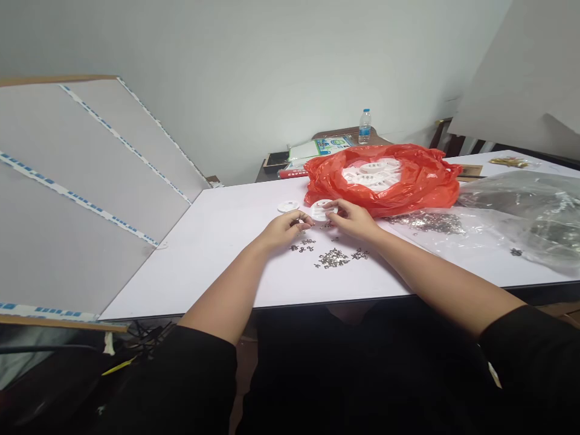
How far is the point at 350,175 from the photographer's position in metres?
0.560

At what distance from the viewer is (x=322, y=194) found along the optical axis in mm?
511

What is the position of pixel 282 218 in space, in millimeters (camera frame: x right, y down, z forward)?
(-13, 2, 370)

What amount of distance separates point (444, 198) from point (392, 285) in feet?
0.949

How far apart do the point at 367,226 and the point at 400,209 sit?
144mm

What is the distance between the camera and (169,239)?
22.44 inches

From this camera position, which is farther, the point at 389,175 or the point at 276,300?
the point at 389,175

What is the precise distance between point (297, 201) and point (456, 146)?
1480 mm

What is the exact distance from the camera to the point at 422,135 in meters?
1.218

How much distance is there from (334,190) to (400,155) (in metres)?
0.366

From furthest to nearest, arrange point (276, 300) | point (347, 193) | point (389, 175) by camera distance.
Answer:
point (389, 175)
point (347, 193)
point (276, 300)

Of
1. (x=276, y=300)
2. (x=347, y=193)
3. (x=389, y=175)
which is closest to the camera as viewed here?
(x=276, y=300)

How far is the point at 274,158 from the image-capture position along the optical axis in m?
1.267

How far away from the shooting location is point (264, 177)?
1.104 meters

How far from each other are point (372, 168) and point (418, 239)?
0.290 metres

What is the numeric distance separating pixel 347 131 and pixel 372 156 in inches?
37.04

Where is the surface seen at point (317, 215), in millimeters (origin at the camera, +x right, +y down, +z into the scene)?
(64, -5, 435)

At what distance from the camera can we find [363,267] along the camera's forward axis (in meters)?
0.360

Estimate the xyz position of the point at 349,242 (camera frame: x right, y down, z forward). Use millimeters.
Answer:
(136, 73, 420)

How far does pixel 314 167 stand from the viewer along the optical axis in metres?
0.568

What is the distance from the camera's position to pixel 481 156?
2.122 ft

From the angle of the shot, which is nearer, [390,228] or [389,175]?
[390,228]
